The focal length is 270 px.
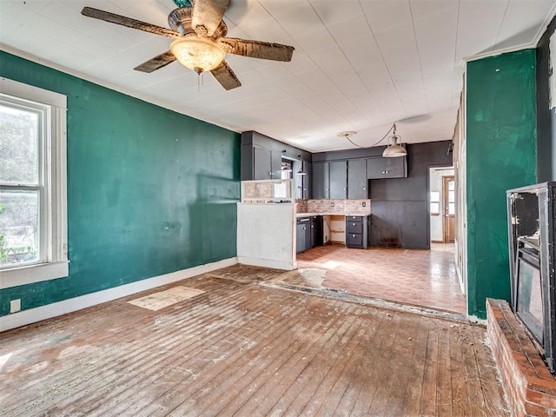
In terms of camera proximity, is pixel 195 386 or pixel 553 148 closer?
pixel 195 386

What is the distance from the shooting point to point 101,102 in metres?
3.42

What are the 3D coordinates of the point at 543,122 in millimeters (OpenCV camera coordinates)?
(2336, -761, 2414)

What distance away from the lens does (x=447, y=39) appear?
2.46 metres

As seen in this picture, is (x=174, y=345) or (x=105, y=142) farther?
(x=105, y=142)

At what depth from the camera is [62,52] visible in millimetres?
2703

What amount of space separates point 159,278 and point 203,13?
3546 millimetres

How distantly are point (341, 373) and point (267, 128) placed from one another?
4471 mm

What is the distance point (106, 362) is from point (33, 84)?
9.29 ft

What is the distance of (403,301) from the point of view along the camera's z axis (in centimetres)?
342

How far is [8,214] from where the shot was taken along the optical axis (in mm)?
2740

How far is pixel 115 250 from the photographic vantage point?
140 inches

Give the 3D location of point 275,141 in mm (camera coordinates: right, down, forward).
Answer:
(-51, -1575, 6414)

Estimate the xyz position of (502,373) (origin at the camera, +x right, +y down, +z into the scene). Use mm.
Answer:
(1541, 1136, 1882)

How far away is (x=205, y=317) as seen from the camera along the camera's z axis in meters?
2.98

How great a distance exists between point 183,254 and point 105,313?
1.54 metres

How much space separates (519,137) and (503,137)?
124 millimetres

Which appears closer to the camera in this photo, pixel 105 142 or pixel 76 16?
pixel 76 16

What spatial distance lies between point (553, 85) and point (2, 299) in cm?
520

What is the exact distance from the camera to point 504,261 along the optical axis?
104 inches

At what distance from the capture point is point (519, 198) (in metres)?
2.13

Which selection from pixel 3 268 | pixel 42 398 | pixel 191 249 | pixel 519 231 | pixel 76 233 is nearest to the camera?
pixel 42 398

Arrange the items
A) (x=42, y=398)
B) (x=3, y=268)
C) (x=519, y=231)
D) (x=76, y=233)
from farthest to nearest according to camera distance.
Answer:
(x=76, y=233) > (x=3, y=268) > (x=519, y=231) > (x=42, y=398)
